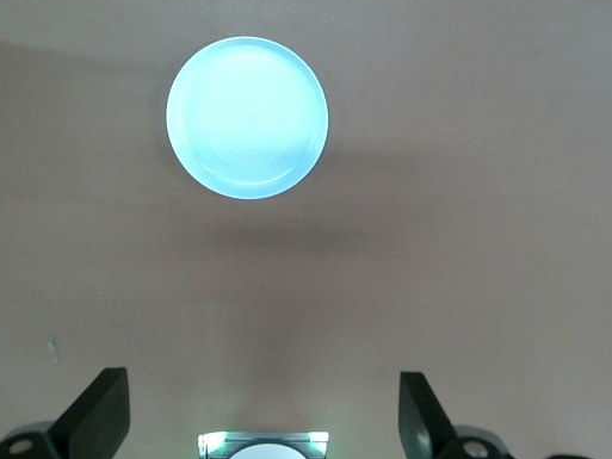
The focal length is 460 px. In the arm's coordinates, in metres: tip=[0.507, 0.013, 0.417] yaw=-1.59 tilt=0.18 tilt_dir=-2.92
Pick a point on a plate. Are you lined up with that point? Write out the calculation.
Plate: pixel (246, 106)
Going straight down, the gripper lands at: (270, 165)
Gap right in the picture ≈ -0.026 m
Gap up in the picture ≈ 0.071 m
Picture right, in the arm's axes = (cos(yaw), sin(yaw)) = (cos(-1.59), sin(-1.59)) = (-0.019, -1.000)
Picture up, in the arm's axes = (-sin(yaw), cos(yaw)) = (1.000, -0.019)
Move = gap right · picture right + gap up · picture up = -0.026 · (-0.019, -1.000) + 0.071 · (1.000, -0.019) = (0.071, 0.025) m
New position = tip + move = (0.507, 0.013) + (0.071, 0.025) = (0.578, 0.038) m
Length of the move = √(0.071² + 0.025²) = 0.075 m
Lined up (within 0.02 m)? 0.075 ≥ 0.02, so no
